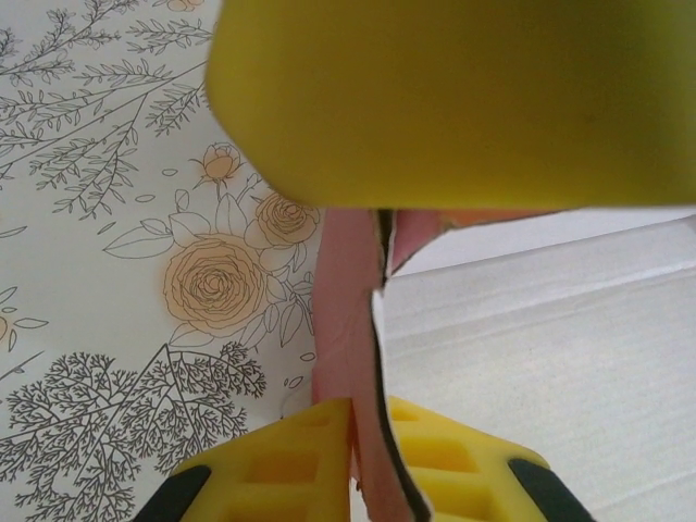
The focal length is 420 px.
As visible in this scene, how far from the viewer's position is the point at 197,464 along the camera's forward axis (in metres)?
0.065

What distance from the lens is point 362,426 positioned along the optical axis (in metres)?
0.081

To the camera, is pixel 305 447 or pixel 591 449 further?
pixel 591 449

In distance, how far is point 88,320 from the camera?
15.3cm

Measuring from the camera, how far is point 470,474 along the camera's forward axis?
6.0 cm

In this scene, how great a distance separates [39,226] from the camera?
6.42 inches

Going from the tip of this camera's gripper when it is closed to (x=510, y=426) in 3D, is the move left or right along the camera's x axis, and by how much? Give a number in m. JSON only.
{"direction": "right", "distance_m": 0.060}

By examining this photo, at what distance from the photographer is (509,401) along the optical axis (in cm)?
16.8

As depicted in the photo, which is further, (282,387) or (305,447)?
(282,387)

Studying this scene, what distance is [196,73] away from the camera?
20.4cm

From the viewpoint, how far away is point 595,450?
16.7cm

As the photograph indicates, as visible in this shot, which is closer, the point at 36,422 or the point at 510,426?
the point at 36,422

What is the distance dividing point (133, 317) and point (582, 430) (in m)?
0.181

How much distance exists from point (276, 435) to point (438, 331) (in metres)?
0.112

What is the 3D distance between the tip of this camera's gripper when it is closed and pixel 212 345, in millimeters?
83

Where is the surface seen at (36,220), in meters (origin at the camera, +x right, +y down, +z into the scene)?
(-0.123, -0.016, 0.164)

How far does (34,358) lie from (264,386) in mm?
80

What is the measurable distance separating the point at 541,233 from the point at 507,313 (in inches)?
1.59

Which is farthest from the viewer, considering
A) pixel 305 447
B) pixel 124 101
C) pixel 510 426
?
pixel 124 101

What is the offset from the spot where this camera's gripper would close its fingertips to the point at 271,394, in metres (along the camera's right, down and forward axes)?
(-0.031, 0.014, 0.061)

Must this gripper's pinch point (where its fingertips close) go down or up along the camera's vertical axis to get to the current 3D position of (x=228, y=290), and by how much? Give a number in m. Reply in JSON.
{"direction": "up", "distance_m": 0.023}

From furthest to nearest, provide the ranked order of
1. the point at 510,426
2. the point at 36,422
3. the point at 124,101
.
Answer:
the point at 124,101 → the point at 510,426 → the point at 36,422

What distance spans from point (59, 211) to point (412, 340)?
0.150 m

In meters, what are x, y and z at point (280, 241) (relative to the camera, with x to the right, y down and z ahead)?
(-0.030, -0.008, 0.178)

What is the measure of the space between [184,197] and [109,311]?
0.178ft

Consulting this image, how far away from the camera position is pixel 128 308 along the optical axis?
0.158m

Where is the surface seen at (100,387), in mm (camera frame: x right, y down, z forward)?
(-87, 44, 146)
